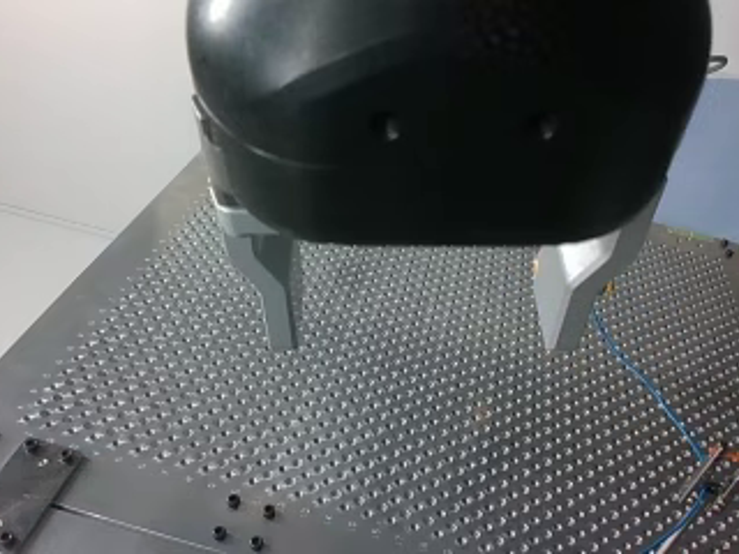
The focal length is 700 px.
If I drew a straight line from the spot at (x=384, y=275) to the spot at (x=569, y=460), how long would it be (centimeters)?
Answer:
Approximately 31.2 centimeters
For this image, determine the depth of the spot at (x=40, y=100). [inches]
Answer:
Approximately 68.1 inches
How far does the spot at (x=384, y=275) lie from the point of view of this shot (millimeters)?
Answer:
Approximately 853 millimeters
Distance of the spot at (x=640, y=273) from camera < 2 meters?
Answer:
Yes
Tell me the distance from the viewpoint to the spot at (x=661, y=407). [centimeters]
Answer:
Approximately 74.2 centimeters
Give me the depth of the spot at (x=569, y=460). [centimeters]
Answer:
Approximately 66.0 centimeters
